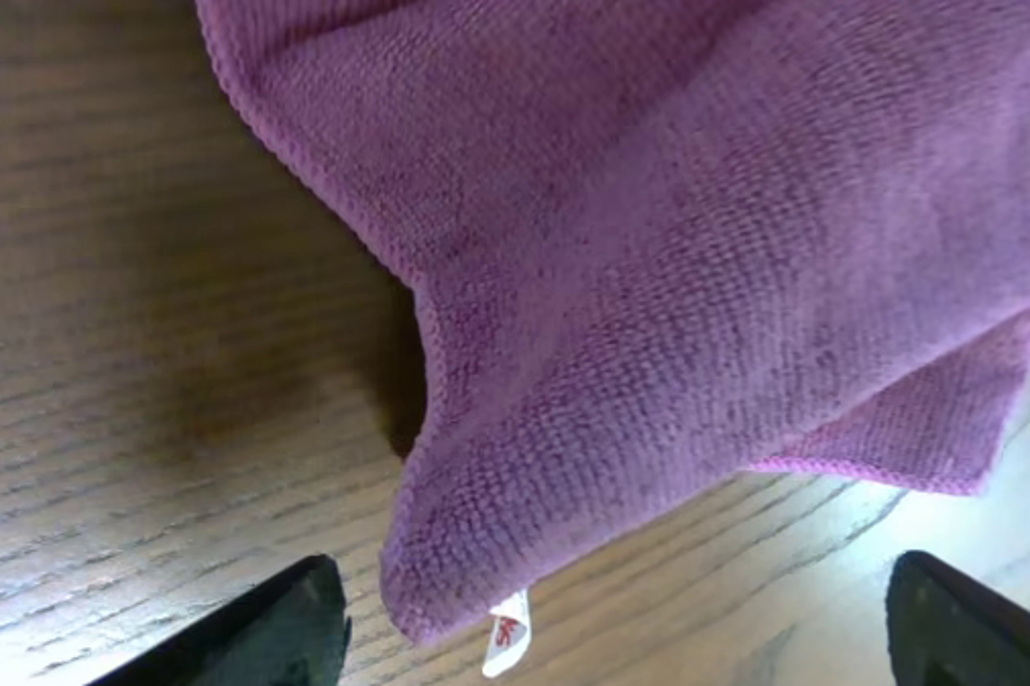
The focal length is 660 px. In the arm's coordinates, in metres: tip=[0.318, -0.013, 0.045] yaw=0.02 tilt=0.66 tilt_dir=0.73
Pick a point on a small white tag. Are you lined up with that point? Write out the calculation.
Small white tag: at (503, 636)
Spot straight below the gripper: (469, 515)
Offset right in the picture ≈ 0.008 m
Offset up in the picture ≈ -0.030 m
Picture right, in the arm's axes = (cos(yaw), sin(yaw)) = (cos(0.02), sin(0.02)) = (1.000, 0.020)
Picture up, in the arm's axes = (-sin(yaw), cos(yaw)) = (-0.020, 1.000)
Move = offset right × picture right + offset up × picture up = 0.008 × (1.000, 0.020) + (-0.030) × (-0.020, 1.000) = (0.009, -0.030) m
Target = tip + move = (0.318, -0.013) + (0.009, -0.030) = (0.327, -0.043) m
Length of the move = √(0.009² + (-0.030)²) = 0.031 m
Lined up (within 0.02 m)? 0.031 ≥ 0.02, so no
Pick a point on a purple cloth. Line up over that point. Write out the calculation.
Purple cloth: at (735, 243)
Spot straight below the gripper: (469, 515)
Offset right in the picture ≈ 0.014 m
Offset up in the picture ≈ 0.051 m
Picture right, in the arm's axes = (cos(yaw), sin(yaw)) = (cos(0.02), sin(0.02)) = (1.000, 0.020)
Picture up, in the arm's axes = (-sin(yaw), cos(yaw)) = (-0.020, 1.000)
Move = offset right × picture right + offset up × picture up = 0.014 × (1.000, 0.020) + 0.051 × (-0.020, 1.000) = (0.013, 0.051) m
Target = tip + move = (0.318, -0.013) + (0.013, 0.051) = (0.331, 0.038) m
Length of the move = √(0.013² + 0.051²) = 0.053 m
Lined up before the move (within 0.02 m)? 0.053 ≥ 0.02, so no
